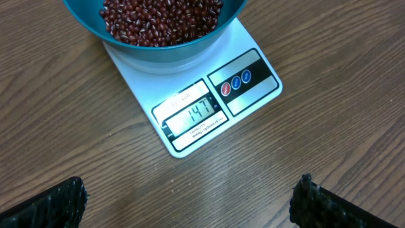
From what the wrist cam shows, up or down to be dead-on the bowl @ (155, 55)? Use a full sentence. In my own camera frame, to point at the bowl @ (155, 55) I have to go up.
In a straight line, how far is the scale @ (250, 92) from the fingertips, in m? Use a full sentence. From the end effector fingertips to the scale @ (250, 92) it is 0.177 metres.
Q: lateral offset of the bowl @ (155, 55) from the end effector's fingertips. In m, please. Use a full sentence. The sideways correction needed to align the end effector with the bowl @ (155, 55) is 0.031 metres to the left.
What's the approach-axis offset to the bowl @ (155, 55) from the fingertips, in m? Use a full sentence. The approach depth from the fingertips to the bowl @ (155, 55) is about 0.113 metres.
